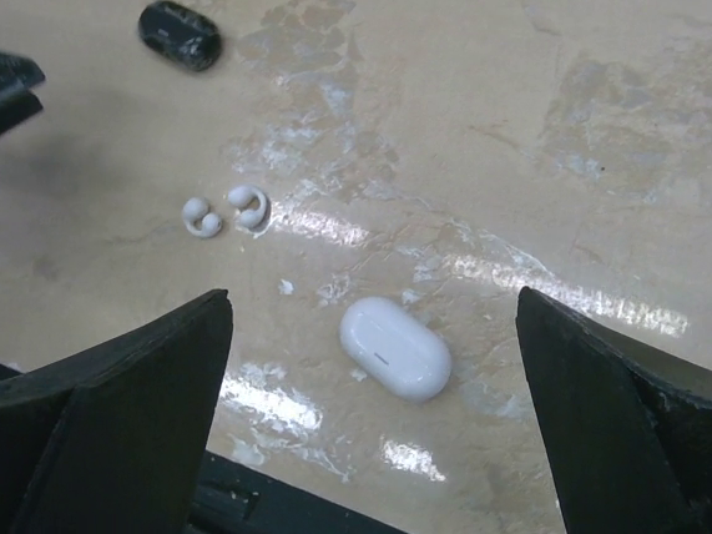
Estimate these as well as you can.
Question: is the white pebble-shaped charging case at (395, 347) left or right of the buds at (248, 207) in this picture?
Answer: Right

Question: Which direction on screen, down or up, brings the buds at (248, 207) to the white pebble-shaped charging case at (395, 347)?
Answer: Down

